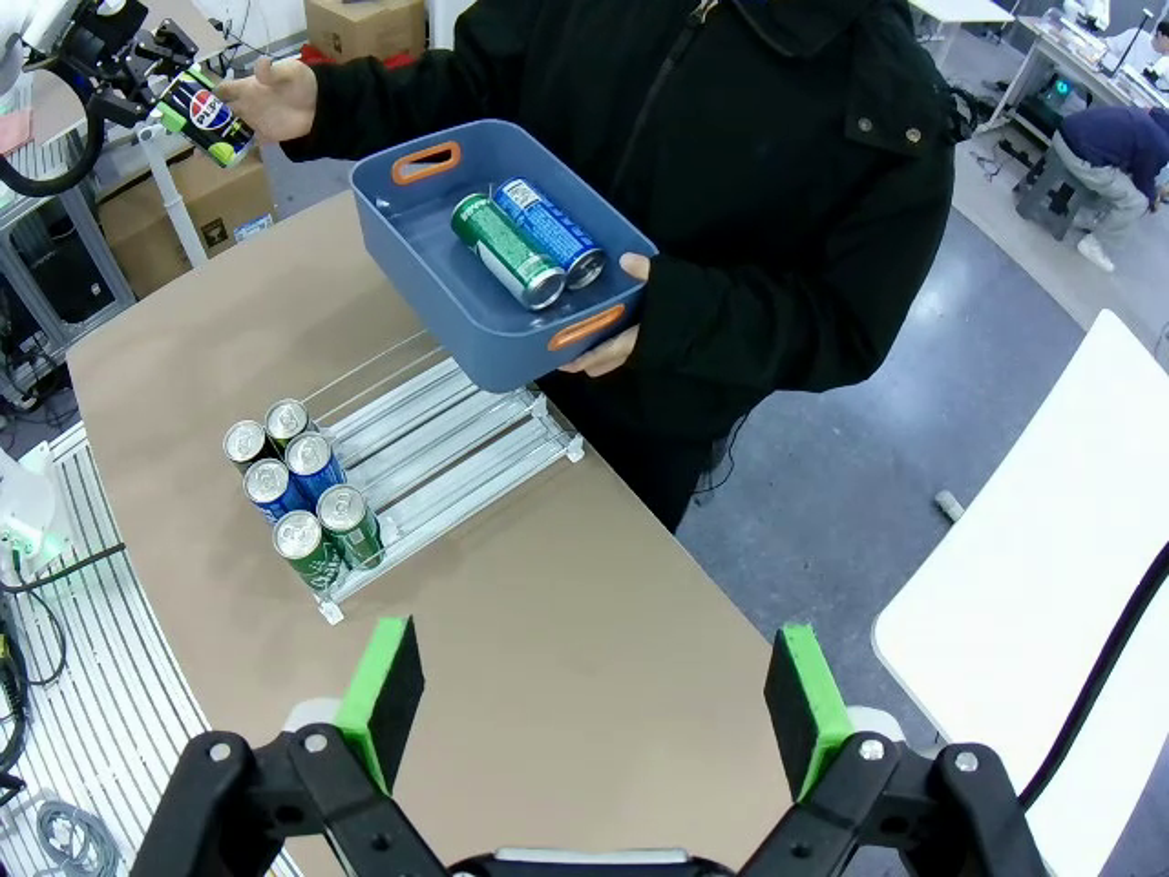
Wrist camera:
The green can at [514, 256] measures 5 cm across.
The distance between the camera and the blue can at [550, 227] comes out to 61 cm.
